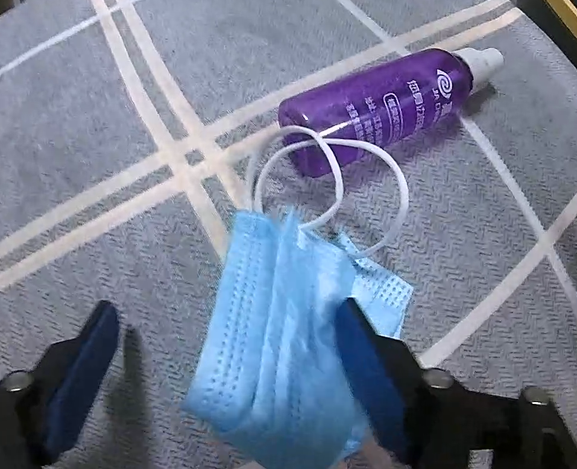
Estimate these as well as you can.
Question: Give the depth of the point at [494, 100] relative to the camera. Report lengths in inches. Digits only.
Answer: 6.7

Question: Give the depth of the point at [469, 105] relative to the camera. Report lengths in inches. Digits only.
Answer: 6.6

Question: Give the depth of the point at [145, 308] relative to the camera. Report lengths in inches. Digits only.
Answer: 5.1

Question: Give the depth of the point at [312, 131] relative to the camera. Report lengths in inches. Digits only.
Answer: 4.9

Question: Give the depth of the point at [416, 148] relative to the camera. Report lengths in inches. Digits only.
Answer: 6.2

Question: Give the depth of the point at [78, 229] relative to the camera. Report lengths in inches. Digits only.
Answer: 5.3

Question: what depth is the point at [228, 450] at
Report lengths in inches. Digits only.
Answer: 4.5

Question: Can you measure the point at [469, 105] to the point at [145, 308], in inches? Digits only.
Answer: 7.0

